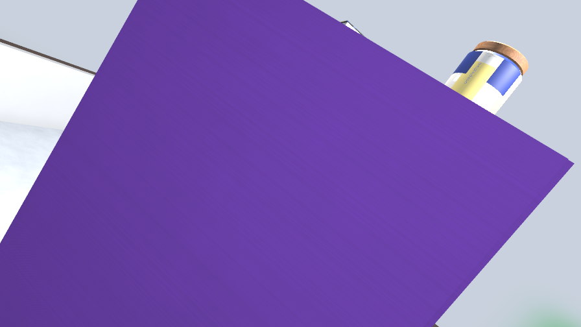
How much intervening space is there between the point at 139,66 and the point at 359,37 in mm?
263

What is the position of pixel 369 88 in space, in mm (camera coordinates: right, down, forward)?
(78, -73, 305)

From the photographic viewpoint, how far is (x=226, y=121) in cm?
34.6

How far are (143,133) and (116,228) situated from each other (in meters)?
0.12

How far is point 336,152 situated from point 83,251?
345 millimetres

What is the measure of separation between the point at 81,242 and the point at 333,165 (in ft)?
1.11

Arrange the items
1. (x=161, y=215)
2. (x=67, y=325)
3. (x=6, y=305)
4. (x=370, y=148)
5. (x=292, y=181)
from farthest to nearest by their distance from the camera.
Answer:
(x=6, y=305)
(x=67, y=325)
(x=161, y=215)
(x=292, y=181)
(x=370, y=148)

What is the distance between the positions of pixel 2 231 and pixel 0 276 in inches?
9.83

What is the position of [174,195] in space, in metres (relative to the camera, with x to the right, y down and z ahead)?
(-0.135, 0.037, 0.363)

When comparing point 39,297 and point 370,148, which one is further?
point 39,297

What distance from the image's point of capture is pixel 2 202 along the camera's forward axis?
681 millimetres

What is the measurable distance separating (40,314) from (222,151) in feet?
1.12

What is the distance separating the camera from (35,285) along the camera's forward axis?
418 millimetres

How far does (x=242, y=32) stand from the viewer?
34.3 centimetres

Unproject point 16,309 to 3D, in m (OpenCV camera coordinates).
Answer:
(-0.376, 0.200, 0.427)

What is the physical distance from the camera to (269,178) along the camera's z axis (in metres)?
0.33

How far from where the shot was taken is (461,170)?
282mm

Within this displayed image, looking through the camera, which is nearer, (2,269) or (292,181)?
(292,181)

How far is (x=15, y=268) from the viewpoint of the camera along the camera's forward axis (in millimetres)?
429

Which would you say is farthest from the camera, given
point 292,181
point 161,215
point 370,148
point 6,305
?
point 6,305

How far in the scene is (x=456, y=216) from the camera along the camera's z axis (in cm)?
28.2

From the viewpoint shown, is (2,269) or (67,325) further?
(2,269)

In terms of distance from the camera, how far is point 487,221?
0.28 m
